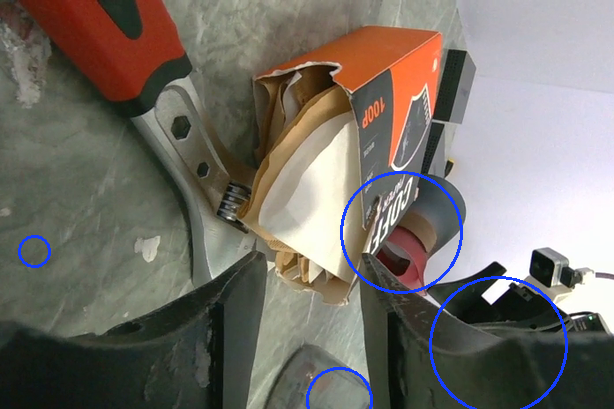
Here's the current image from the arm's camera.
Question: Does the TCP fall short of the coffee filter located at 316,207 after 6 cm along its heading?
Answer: No

